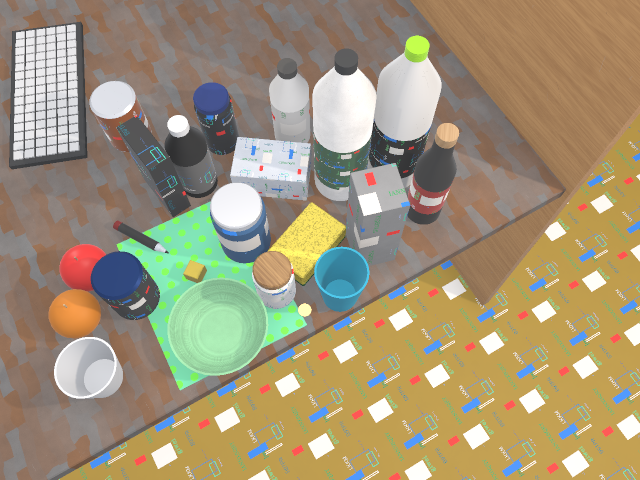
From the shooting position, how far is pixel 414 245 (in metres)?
1.020

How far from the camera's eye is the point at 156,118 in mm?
1120

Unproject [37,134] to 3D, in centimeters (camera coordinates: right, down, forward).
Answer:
(-49.4, -18.4, 108.8)

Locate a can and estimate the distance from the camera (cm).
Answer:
(116, 109), 99.6 cm

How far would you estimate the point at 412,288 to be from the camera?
166.1 centimetres

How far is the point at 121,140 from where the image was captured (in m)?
1.053

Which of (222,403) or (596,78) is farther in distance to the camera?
(222,403)

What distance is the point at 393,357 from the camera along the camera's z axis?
5.209ft

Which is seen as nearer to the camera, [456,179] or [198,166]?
[198,166]

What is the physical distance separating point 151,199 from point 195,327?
0.243 m

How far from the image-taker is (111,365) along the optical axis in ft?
3.082

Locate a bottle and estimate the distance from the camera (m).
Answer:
(433, 176), 0.897 m

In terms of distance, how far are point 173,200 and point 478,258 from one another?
81.7 cm

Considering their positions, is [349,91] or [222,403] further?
[222,403]

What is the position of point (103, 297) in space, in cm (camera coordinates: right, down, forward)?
(-30.4, 8.1, 87.4)

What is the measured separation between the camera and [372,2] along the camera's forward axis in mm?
1226

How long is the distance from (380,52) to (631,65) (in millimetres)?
488

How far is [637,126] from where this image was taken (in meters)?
1.860

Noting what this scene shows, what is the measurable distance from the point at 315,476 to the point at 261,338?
69.0cm
